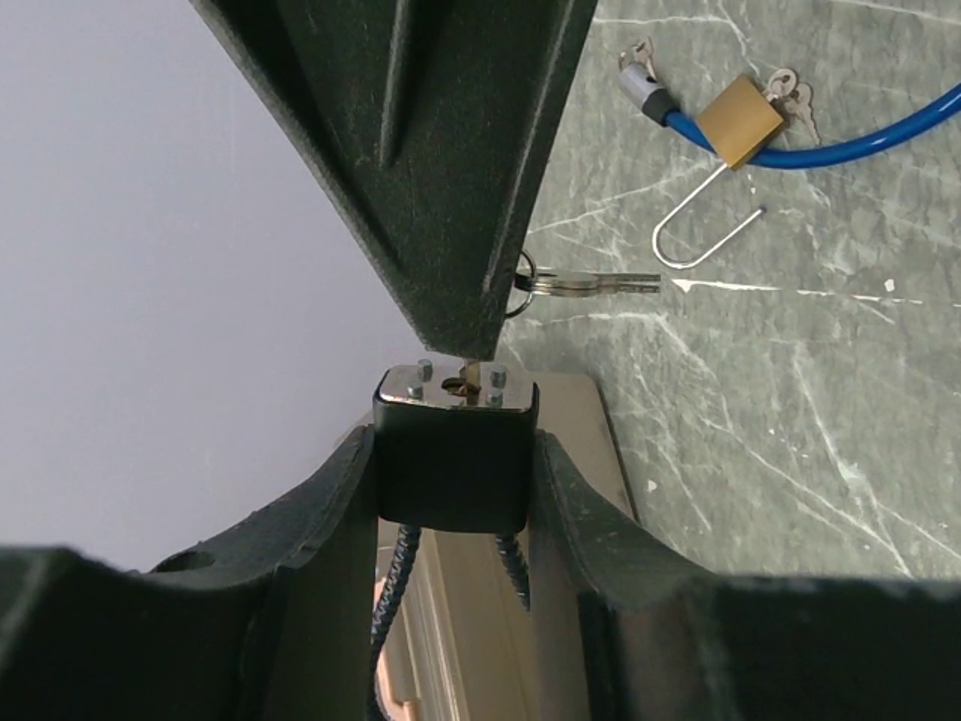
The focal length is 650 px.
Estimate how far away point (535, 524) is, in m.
0.12
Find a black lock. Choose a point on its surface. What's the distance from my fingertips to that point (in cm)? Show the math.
Where the fingertips would meet: at (464, 440), depth ~ 14.9 cm
Black lock: at (454, 413), depth ~ 12.8 cm
Ahead = object depth - fingertip depth = 12.8 - 14.9 = -2.1 cm
Right of the fingertips ~ -0.1 cm
Down from the fingertips ~ -0.8 cm
Total distance = sqrt(ahead**2 + right**2 + down**2) = sqrt((-2.1)**2 + (-0.1)**2 + (-0.8)**2) = 2.2 cm
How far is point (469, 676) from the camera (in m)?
0.47
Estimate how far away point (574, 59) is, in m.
0.09
